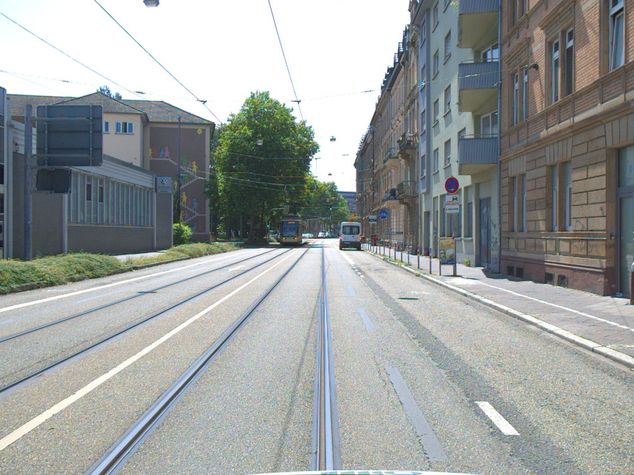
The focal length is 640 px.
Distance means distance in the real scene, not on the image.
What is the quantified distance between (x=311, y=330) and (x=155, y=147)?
7037cm

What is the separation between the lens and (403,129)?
51.8m

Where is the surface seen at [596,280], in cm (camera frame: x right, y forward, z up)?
(684, 1545, -102)

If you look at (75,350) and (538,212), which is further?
(538,212)

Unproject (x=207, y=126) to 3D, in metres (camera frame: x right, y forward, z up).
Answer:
(-13.22, 77.83, 12.82)

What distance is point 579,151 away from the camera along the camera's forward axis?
16.6 metres

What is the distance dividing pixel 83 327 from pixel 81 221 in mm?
27124

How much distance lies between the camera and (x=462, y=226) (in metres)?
30.5

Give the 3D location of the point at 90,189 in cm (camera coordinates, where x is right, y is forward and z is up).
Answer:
(-1315, 3757, 267)

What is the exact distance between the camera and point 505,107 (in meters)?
23.4

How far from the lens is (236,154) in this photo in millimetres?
71447

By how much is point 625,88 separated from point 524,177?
25.7ft

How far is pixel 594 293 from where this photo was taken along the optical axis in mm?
15392

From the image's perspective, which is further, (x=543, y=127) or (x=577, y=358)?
(x=543, y=127)

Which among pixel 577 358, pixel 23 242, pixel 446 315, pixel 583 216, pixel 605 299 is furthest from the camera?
pixel 23 242

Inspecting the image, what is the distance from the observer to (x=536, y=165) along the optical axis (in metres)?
19.9

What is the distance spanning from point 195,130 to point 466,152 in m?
58.1

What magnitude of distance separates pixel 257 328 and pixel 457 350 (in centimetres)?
351

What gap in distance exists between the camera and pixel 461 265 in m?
29.4

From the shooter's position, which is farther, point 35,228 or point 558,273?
point 35,228

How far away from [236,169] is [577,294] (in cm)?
5703

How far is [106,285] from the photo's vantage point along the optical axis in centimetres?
1922

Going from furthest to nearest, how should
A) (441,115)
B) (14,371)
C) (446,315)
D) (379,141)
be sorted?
(379,141) > (441,115) > (446,315) > (14,371)
